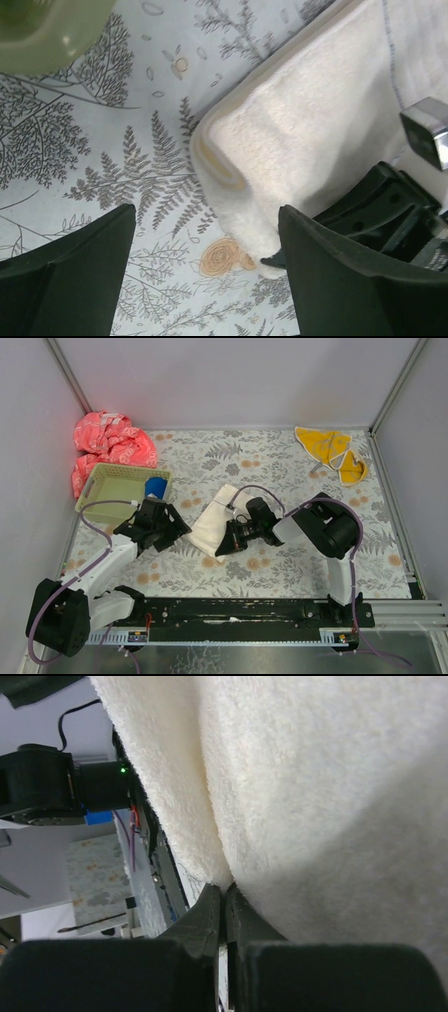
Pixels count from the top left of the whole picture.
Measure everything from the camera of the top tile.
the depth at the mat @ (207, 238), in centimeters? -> 23.8
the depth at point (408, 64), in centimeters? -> 26.8
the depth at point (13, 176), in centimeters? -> 14.9
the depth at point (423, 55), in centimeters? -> 27.4
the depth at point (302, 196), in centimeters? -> 25.8
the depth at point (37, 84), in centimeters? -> 13.9
